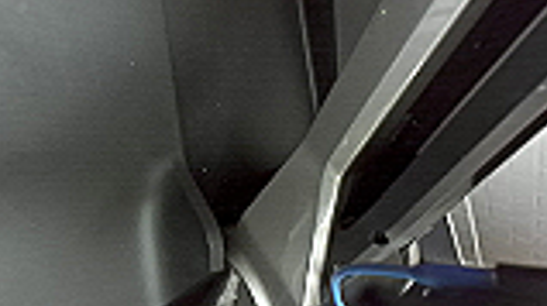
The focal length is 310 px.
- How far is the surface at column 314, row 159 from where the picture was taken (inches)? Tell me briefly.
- The camera is separated from the surface at column 314, row 159 by 7.1 in.
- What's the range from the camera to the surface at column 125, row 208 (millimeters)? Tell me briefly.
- From the viewpoint of this photo, the surface at column 125, row 208 is 213 mm away.
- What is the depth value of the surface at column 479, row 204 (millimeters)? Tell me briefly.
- Looking through the camera, the surface at column 479, row 204 is about 1267 mm away.
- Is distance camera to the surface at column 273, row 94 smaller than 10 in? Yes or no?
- No
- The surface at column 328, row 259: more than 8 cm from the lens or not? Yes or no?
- Yes
